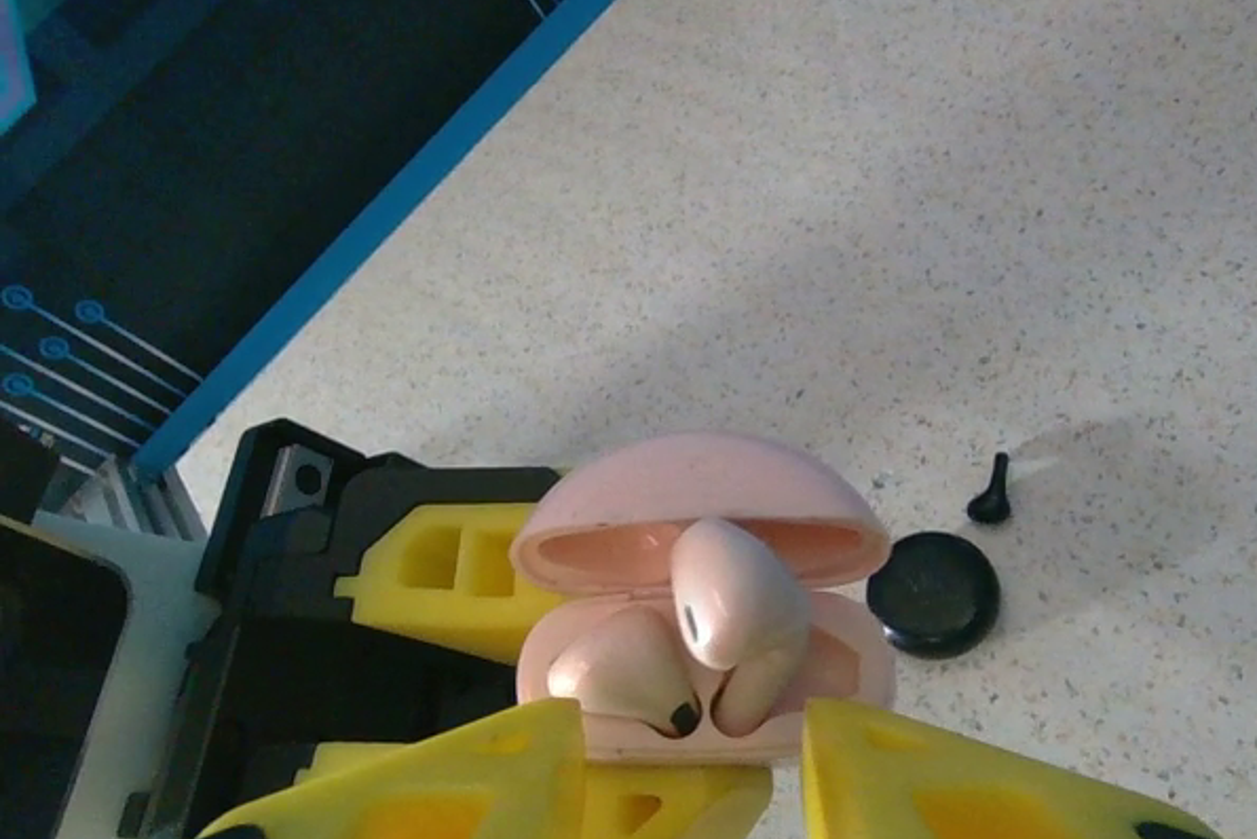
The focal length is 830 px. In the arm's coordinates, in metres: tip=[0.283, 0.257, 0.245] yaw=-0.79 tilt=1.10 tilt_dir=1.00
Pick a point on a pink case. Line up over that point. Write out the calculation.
Pink case: at (598, 537)
Spot straight below the gripper: (721, 755)
Error right in the picture ≈ -0.008 m
Error up in the picture ≈ 0.022 m
Picture right, in the arm's axes = (cos(yaw), sin(yaw)) = (cos(-0.79), sin(-0.79)) = (0.704, -0.710)
Picture up, in the arm's axes = (-sin(yaw), cos(yaw)) = (0.710, 0.704)
Move = error right × picture right + error up × picture up = -0.008 × (0.704, -0.710) + 0.022 × (0.710, 0.704) = (0.010, 0.021) m
Goal = tip + move = (0.283, 0.257) + (0.010, 0.021) = (0.293, 0.278) m
Length of the move = √(0.010² + 0.021²) = 0.023 m
Lined up before moving (within 0.02 m)? 0.023 ≥ 0.02, so no
